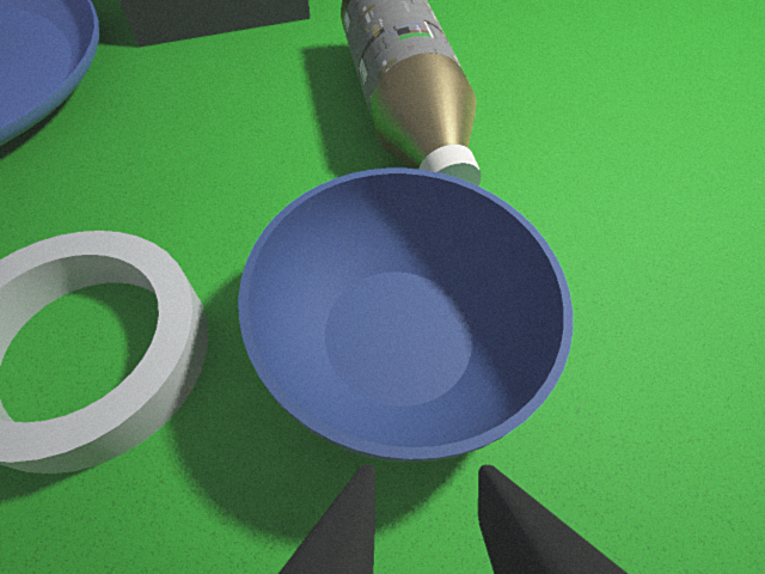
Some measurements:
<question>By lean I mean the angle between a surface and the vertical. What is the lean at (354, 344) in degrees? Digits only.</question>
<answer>90</answer>
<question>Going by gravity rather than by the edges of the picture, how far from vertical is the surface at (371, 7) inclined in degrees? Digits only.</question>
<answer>55</answer>
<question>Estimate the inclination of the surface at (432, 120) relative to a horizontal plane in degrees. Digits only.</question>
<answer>31</answer>
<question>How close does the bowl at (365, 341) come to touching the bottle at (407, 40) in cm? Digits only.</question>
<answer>0.6</answer>
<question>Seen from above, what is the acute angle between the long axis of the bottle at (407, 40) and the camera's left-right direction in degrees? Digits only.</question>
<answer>78</answer>
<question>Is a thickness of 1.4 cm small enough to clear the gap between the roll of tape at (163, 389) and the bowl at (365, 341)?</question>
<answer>Yes</answer>
